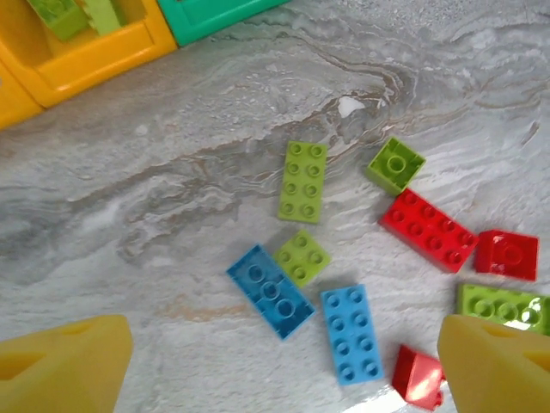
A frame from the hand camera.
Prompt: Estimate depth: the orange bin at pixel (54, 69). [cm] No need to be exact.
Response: About 26 centimetres

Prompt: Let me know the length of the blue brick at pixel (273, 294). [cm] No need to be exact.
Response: About 6 centimetres

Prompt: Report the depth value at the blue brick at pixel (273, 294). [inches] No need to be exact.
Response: About 9 inches

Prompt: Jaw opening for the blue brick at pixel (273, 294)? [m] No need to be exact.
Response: About 0.03 metres

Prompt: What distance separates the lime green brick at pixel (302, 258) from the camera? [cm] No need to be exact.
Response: About 24 centimetres

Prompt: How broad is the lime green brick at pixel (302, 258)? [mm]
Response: About 31 millimetres

